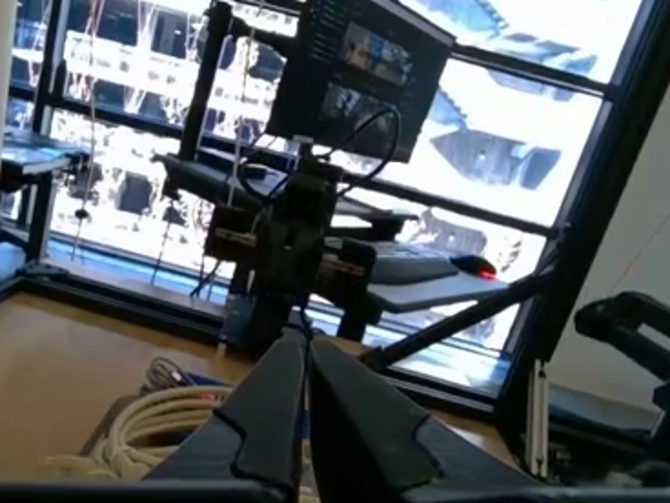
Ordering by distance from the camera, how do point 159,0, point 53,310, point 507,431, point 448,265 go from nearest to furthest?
point 53,310 → point 507,431 → point 448,265 → point 159,0

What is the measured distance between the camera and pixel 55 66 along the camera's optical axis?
332.4 cm

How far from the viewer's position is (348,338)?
1.088 m

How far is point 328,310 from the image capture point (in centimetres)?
114.9

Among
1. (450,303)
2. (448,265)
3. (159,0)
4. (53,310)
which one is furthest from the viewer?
(159,0)

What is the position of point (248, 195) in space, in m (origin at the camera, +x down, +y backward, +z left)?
(-0.120, -1.267, 0.190)

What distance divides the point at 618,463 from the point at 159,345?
26.22 inches

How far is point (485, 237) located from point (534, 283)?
257.8 cm

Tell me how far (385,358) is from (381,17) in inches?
35.22

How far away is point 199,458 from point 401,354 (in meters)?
0.800

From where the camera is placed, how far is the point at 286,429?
71mm

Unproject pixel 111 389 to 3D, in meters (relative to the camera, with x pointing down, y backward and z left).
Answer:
(0.156, -0.637, 0.253)

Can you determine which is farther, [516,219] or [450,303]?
[516,219]

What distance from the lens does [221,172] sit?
1435 millimetres

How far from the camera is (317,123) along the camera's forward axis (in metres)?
1.364

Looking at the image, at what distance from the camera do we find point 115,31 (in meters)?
3.313

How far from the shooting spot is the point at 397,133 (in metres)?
1.630

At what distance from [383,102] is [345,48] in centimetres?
22.2

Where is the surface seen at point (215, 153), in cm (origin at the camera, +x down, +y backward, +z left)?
(-24.9, -148.4, 30.7)

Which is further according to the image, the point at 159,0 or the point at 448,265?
the point at 159,0

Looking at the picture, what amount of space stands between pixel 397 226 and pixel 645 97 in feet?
2.953

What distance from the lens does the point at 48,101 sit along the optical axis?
11.124ft

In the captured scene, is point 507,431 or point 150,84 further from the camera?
point 150,84
